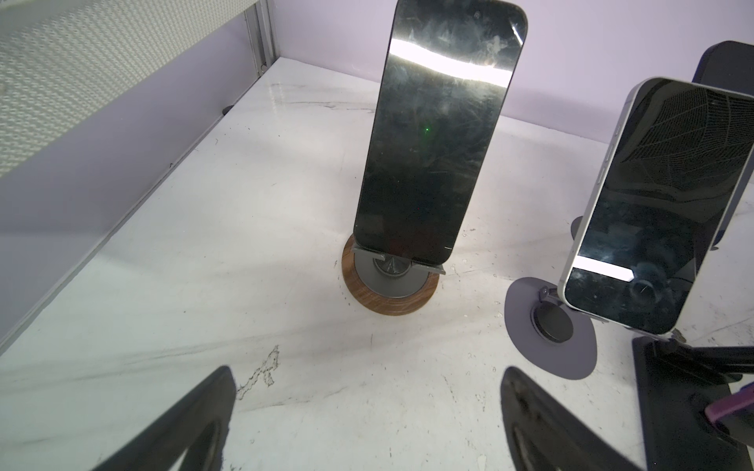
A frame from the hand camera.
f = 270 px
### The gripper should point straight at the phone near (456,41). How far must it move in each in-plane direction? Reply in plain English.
Shift it 5.0 cm to the right and 10.9 cm up.

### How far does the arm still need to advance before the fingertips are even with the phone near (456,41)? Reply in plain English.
About 11.1 cm along the axis.

